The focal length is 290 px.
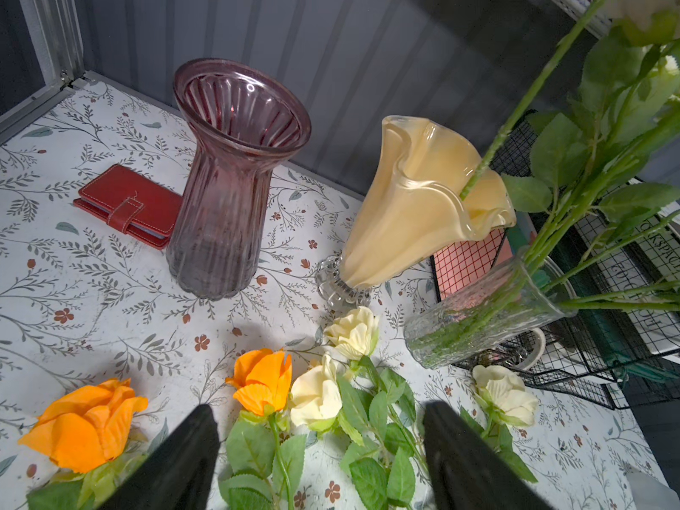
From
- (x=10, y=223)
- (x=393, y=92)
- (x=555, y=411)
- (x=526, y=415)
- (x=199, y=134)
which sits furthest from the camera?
(x=555, y=411)

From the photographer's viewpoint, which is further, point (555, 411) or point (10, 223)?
point (555, 411)

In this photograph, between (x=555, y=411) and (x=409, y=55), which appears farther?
(x=555, y=411)

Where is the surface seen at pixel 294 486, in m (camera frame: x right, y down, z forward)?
(-0.042, 0.198, 0.258)

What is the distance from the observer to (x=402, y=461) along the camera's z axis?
30.9 cm

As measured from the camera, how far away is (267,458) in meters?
0.253

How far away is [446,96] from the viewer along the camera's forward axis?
0.465m

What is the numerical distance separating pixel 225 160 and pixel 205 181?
3.9 cm

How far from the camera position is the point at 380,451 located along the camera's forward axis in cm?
30.7

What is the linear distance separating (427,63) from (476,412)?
1.575ft

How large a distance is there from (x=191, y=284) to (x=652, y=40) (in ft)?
1.357

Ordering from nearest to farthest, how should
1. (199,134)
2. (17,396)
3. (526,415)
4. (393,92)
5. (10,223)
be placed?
(199,134) < (17,396) < (10,223) < (526,415) < (393,92)

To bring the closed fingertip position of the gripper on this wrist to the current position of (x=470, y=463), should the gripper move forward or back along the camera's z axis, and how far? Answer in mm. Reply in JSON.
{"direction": "back", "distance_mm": 25}

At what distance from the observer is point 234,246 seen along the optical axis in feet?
0.876

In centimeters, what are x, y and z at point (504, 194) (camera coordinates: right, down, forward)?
(15.7, -5.4, 28.9)

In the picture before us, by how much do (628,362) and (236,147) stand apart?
553mm

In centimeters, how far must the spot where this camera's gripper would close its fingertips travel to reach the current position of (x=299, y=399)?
20.8

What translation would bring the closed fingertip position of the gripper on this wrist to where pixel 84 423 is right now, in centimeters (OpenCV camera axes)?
(-17.3, 6.1, 9.2)

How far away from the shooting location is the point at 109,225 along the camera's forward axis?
0.301m

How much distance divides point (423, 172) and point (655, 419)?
0.721 m

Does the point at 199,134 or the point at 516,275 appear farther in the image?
the point at 516,275

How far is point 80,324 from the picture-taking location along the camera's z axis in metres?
0.255

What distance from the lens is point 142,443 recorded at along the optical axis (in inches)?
9.26

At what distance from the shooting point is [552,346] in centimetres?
50.8

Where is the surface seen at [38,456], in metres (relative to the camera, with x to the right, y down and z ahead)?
(-0.232, 0.145, 0.201)

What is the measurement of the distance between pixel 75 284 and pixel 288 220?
272 mm

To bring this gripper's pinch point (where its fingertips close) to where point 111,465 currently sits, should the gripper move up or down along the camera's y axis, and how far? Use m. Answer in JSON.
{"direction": "down", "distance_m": 0.096}
